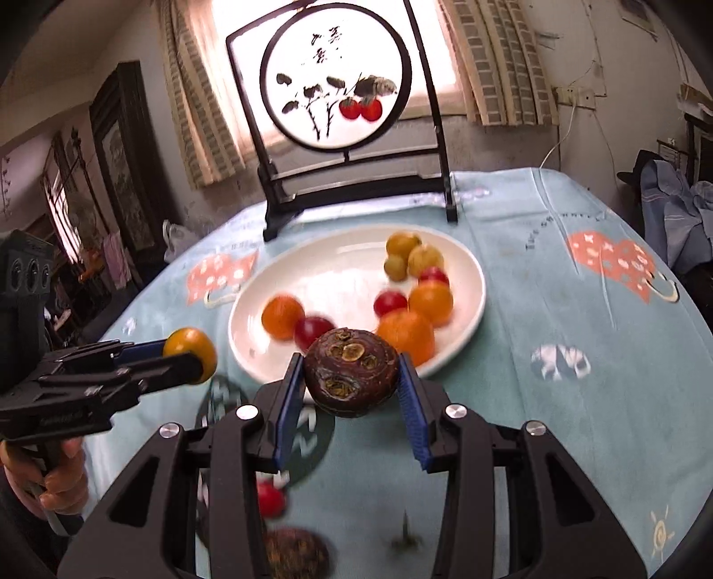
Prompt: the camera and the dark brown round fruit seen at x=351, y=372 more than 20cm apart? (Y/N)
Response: N

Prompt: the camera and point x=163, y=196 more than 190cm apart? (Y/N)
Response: N

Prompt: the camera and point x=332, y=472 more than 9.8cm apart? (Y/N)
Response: Y

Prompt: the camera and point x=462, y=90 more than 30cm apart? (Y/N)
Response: Y

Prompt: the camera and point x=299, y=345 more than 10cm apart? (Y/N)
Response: Y

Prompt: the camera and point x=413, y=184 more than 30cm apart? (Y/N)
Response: Y

